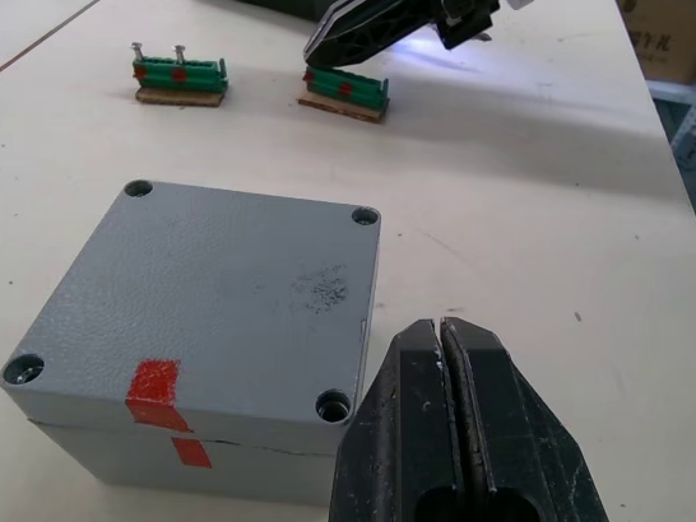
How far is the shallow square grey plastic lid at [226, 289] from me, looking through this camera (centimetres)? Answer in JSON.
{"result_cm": 12.5}
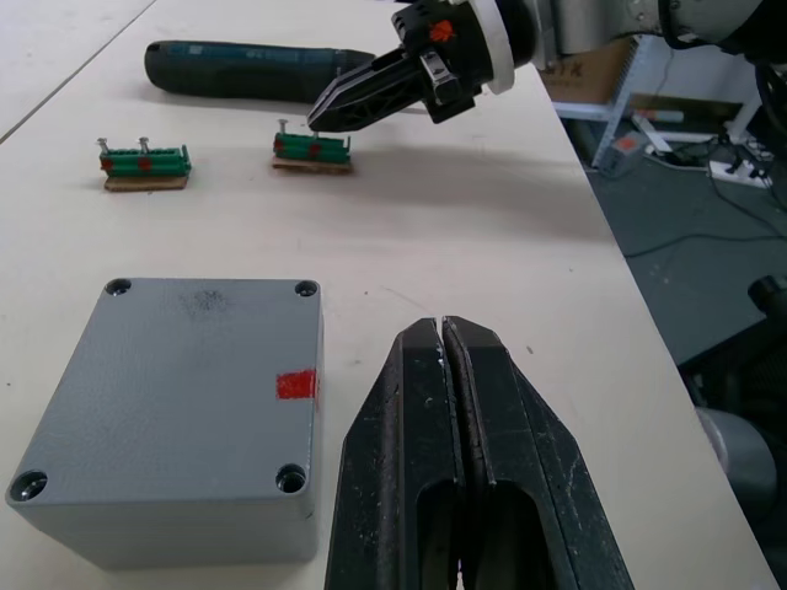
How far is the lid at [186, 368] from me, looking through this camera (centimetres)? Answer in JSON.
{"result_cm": 13.9}
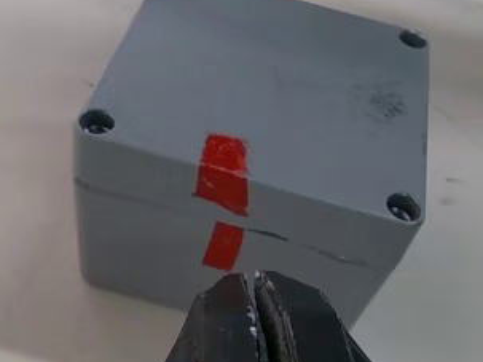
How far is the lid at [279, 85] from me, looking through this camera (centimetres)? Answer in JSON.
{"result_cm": 14.7}
